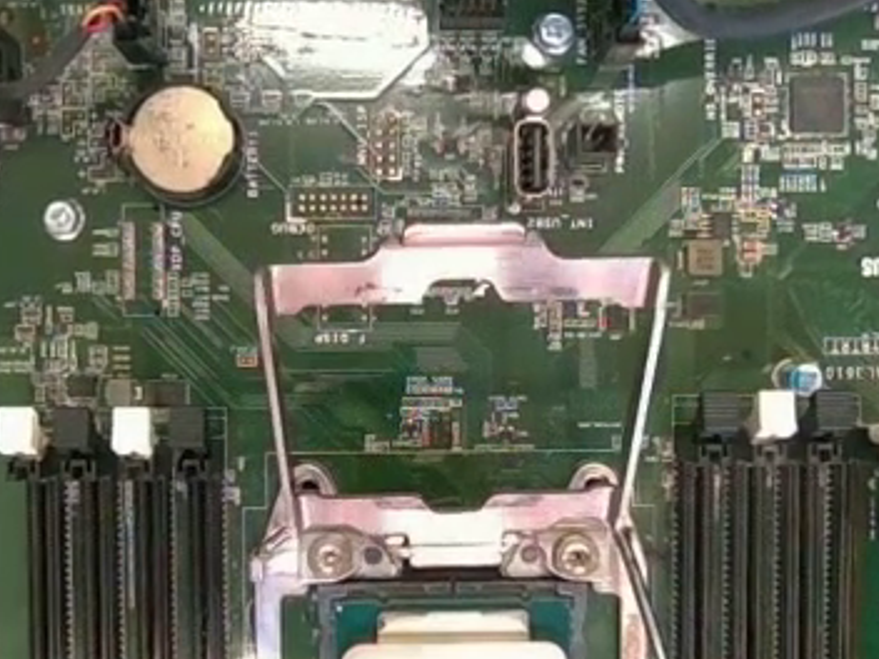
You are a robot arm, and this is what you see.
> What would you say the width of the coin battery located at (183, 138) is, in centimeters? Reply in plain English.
A grasp on the coin battery located at (183, 138) requires a jaw opening of about 2.3 cm.
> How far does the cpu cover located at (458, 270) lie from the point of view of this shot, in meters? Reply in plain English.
The cpu cover located at (458, 270) lies at roughly 0.190 m from the camera.
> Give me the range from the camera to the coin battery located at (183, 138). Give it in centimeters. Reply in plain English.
From where the picture was taken, the coin battery located at (183, 138) is about 18.4 cm away.
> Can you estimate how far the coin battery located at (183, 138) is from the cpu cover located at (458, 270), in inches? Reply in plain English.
Between the cpu cover located at (458, 270) and the coin battery located at (183, 138), the distance is 2.2 in.
